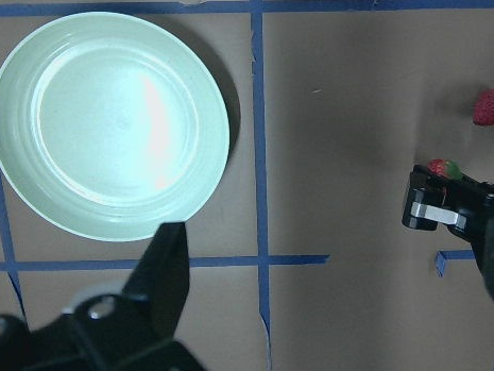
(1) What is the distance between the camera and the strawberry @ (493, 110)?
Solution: Around 0.418 m
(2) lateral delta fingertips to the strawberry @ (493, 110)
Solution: 0.145 m right
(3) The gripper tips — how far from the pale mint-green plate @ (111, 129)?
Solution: Around 0.332 m
